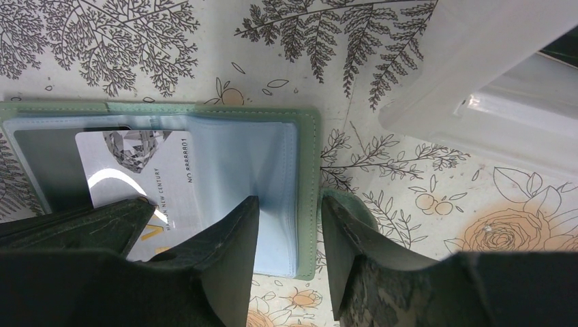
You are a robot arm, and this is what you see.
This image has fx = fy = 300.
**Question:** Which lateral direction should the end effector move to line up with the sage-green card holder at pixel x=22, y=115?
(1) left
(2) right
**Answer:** 1

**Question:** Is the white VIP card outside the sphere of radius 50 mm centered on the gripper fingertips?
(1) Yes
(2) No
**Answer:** 1

